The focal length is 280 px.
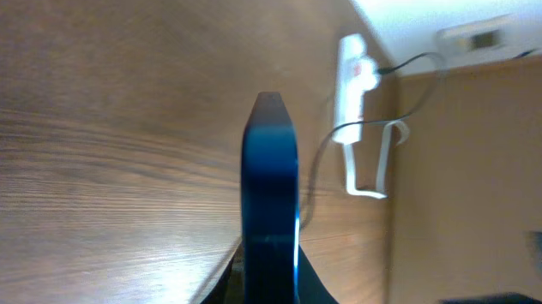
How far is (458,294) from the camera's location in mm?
703

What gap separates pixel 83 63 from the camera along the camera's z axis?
196 mm

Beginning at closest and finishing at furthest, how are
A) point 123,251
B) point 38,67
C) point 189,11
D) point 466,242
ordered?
point 38,67, point 123,251, point 189,11, point 466,242

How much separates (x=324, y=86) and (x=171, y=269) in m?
0.367

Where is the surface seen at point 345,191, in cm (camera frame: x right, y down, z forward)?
(14.8, 7.9, 55.6)

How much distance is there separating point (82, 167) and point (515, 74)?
0.949 metres

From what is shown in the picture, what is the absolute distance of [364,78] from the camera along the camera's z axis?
19.50 inches

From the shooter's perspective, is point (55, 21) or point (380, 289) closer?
point (55, 21)

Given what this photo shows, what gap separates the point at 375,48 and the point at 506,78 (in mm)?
368

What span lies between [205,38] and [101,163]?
0.511 feet

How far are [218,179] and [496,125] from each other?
2.544ft

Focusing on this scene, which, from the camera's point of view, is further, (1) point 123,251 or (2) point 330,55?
(2) point 330,55

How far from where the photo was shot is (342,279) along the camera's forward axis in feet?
1.805

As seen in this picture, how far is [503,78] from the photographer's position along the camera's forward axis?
726 mm

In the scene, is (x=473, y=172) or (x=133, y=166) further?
(x=473, y=172)

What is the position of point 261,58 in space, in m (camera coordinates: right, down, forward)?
(-0.012, -0.117, 0.348)

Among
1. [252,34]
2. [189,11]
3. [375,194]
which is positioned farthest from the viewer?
[375,194]

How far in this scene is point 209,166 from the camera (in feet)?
0.936

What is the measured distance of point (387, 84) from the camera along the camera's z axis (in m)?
0.767

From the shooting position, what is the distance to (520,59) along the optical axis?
714 mm

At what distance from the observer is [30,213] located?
174 millimetres

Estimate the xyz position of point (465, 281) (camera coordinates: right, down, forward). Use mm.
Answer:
(496, 331, 701)

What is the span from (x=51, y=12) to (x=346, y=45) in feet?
1.528
